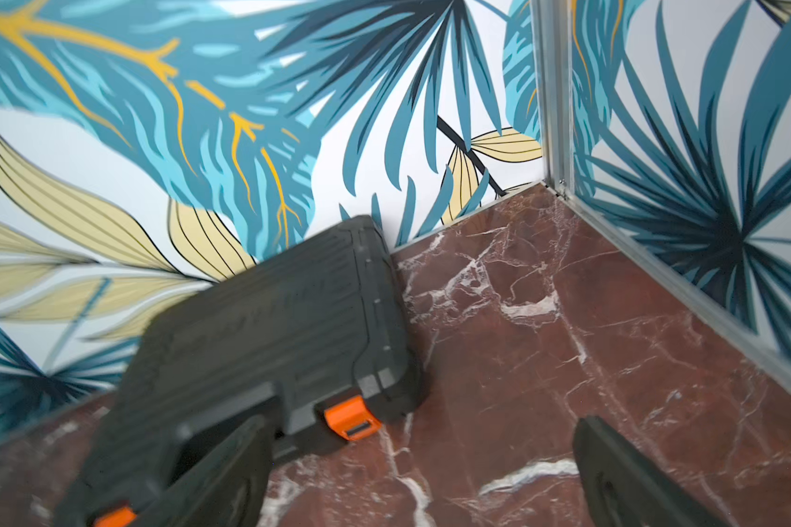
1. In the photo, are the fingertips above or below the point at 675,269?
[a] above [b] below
[b]
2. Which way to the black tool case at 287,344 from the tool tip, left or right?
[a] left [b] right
[a]
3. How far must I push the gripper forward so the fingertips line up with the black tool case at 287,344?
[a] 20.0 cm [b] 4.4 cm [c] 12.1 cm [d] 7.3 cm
[a]
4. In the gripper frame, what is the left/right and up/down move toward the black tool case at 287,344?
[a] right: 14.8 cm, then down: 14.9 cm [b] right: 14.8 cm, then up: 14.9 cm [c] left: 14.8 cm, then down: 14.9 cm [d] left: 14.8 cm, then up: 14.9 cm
[c]
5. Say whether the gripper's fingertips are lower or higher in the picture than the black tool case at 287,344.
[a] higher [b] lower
[b]
